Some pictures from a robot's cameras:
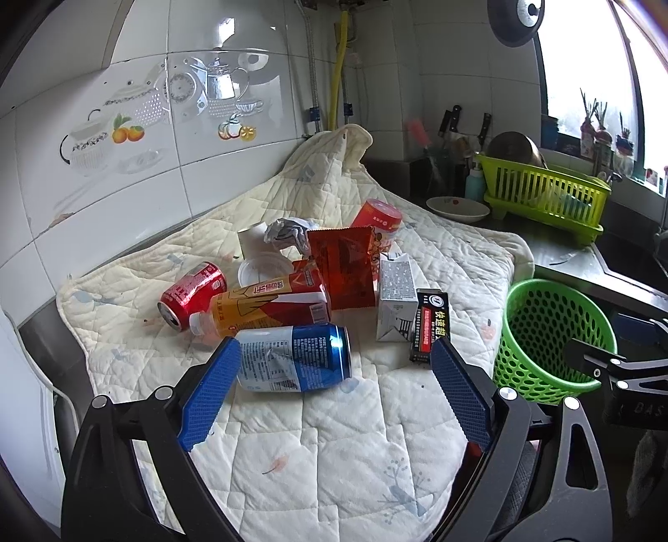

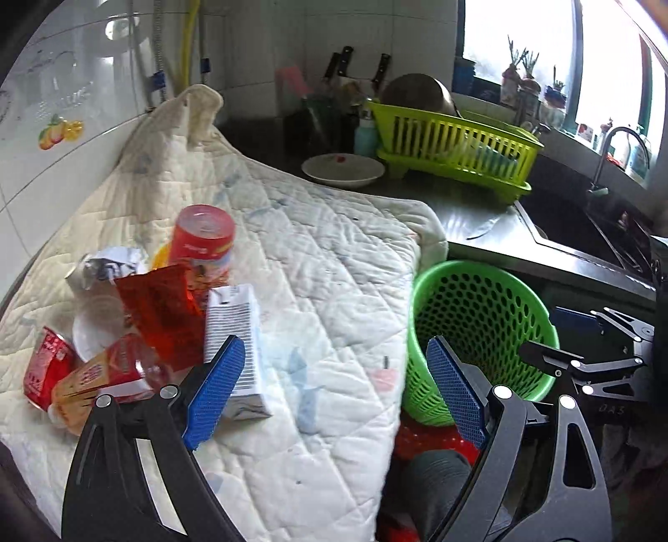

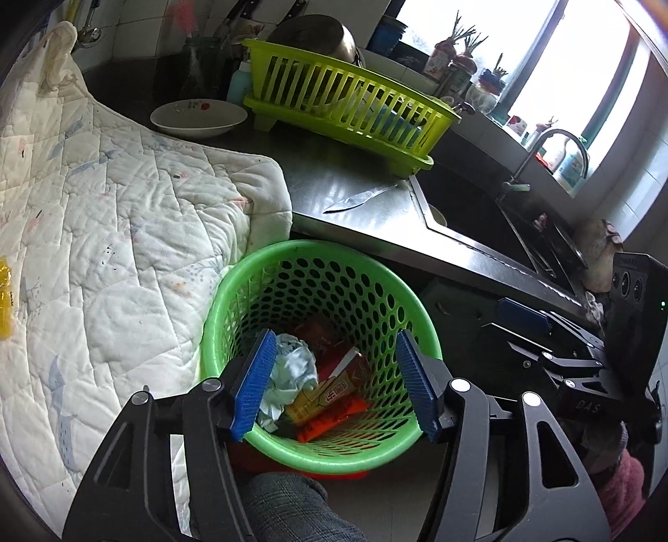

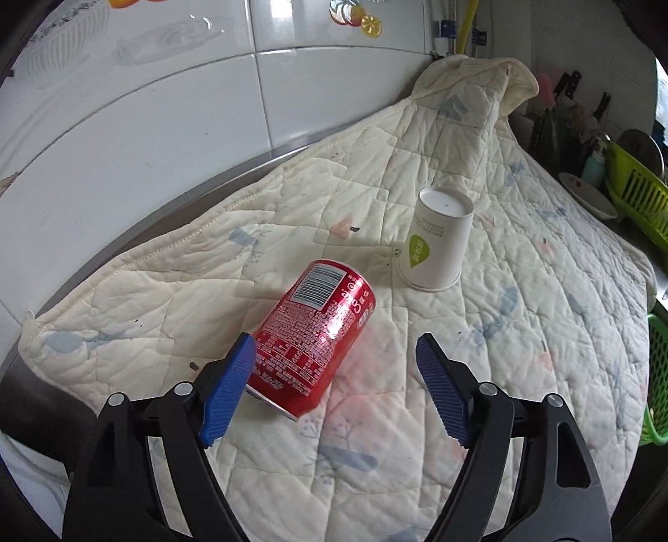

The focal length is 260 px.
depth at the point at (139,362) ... 17.8 cm
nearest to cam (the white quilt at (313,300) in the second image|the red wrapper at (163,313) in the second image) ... The red wrapper
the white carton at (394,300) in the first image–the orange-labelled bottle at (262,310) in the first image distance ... 14.5 cm
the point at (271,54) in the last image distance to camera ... 17.3 cm
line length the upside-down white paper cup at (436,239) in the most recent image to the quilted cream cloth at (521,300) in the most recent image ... 12.8 cm
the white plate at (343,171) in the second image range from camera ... 58.2 cm
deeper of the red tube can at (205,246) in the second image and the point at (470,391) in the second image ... The red tube can at (205,246) in the second image
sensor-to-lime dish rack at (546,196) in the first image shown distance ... 49.5 cm
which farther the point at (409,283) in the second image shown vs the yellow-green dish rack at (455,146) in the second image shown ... The yellow-green dish rack at (455,146) in the second image shown
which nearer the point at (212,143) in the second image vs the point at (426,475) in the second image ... The point at (426,475) in the second image
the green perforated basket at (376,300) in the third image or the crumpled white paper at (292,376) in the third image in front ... The crumpled white paper
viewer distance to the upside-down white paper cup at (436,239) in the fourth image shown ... 20.6 cm
